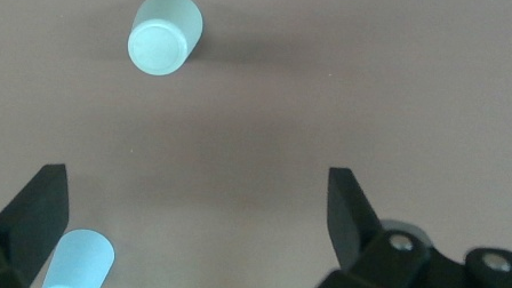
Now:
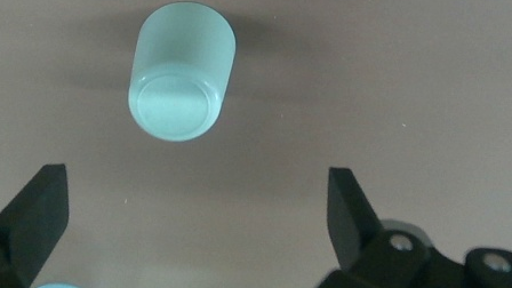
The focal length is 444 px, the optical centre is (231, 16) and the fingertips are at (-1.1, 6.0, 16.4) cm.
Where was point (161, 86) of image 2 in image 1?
[149, 33]
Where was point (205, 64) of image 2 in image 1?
[178, 21]
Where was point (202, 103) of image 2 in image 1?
[177, 44]
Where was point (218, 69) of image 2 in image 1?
[189, 26]
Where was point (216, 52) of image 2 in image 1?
[187, 17]
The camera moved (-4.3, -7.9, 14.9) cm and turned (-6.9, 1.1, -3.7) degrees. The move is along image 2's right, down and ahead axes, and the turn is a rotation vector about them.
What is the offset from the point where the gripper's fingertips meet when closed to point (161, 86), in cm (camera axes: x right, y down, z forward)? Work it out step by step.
In image 1: (149, 33)
Lens distortion: small
Without the rotation = (149, 33) rotated by (6.9, -1.1, 3.7) degrees = (141, -26)
Parallax in y = -26 − 86 = -112 px
Pixels from centre = -26 − 16 = -42 px
Depth = (focal length × move down − pixels from centre × move ahead) / parallax = (444 × (-7.9) − (-42) × 14.9) / (-112) = (-3507.6 − (-625.8)) / (-112) = -2881.8 / (-112) = 25.7 cm
Right of the camera = (x − centre x) × depth / focal length = (161 − 231) × 25.7 / 444 = -4.1 cm
Down from the camera = (y − centre y) × depth / focal length = (86 − 16) × 25.7 / 444 = 4.1 cm
From the fingertips = (right, down, depth) − fingertips = (-4.1, 4.1, 25.7) − (-1.1, 6.0, 16.4) = (-3.0, -1.9, 9.3) cm
Between the fingers? no
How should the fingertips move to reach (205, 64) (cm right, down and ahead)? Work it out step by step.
In image 1: (178, 21)
Lens distortion: small
Without the rotation = (178, 21) rotated by (6.9, -1.1, 3.7) degrees = (170, -36)
Parallax in y = -36 − 64 = -100 px
Pixels from centre = -36 − 16 = -52 px
Depth = (focal length × move down − pixels from centre × move ahead) / parallax = (444 × (-7.9) − (-52) × 14.9) / (-100) = (-3507.6 − (-774.8)) / (-100) = -2732.8 / (-100) = 27.3 cm
Right of the camera = (x − centre x) × depth / focal length = (205 − 231) × 27.3 / 444 = -1.6 cm
Down from the camera = (y − centre y) × depth / focal length = (64 − 16) × 27.3 / 444 = 3.0 cm
From the fingertips = (right, down, depth) − fingertips = (-1.6, 3.0, 27.3) − (-1.1, 6.0, 16.4) = (-0.5, -3.0, 10.9) cm
Between the fingers? no
